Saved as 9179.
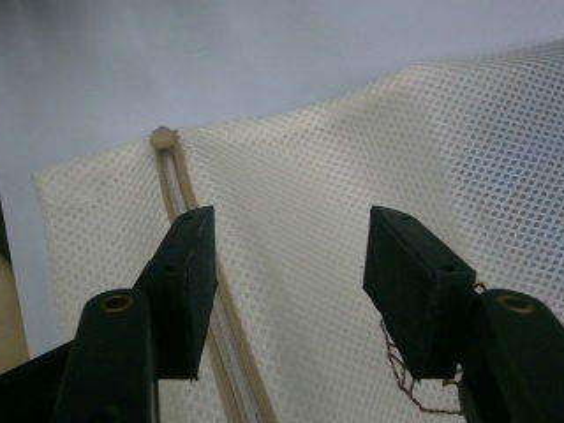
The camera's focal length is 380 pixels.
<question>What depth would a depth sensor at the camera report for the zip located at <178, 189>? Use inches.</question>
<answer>7.6 inches</answer>
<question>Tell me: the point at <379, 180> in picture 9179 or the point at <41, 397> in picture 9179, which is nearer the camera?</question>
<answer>the point at <41, 397> in picture 9179</answer>
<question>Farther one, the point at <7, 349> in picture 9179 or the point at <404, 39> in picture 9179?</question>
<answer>the point at <404, 39> in picture 9179</answer>
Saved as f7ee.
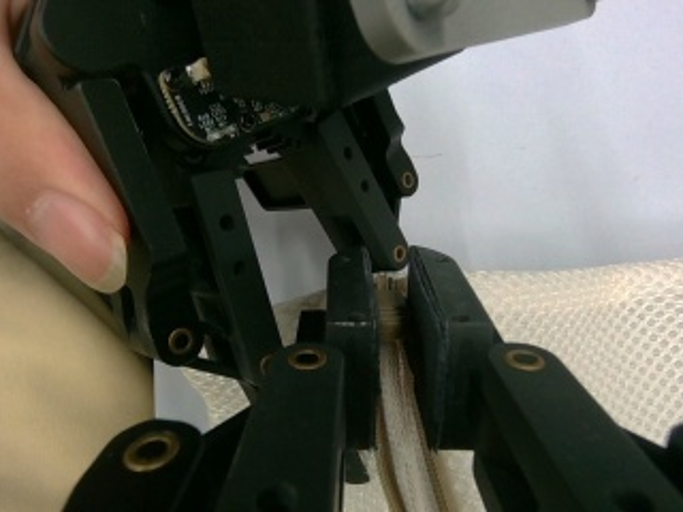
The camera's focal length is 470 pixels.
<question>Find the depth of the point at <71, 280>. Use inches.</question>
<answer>9.4 inches</answer>
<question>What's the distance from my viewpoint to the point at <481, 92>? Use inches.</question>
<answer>8.1 inches</answer>
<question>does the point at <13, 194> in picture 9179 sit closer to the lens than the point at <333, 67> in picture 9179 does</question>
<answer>yes</answer>
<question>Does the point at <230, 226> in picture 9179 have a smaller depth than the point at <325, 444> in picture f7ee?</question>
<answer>no</answer>
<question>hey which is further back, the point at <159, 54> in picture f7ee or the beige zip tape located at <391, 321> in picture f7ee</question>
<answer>the beige zip tape located at <391, 321> in picture f7ee</answer>
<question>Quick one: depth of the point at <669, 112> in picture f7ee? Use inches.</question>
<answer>8.0 inches</answer>
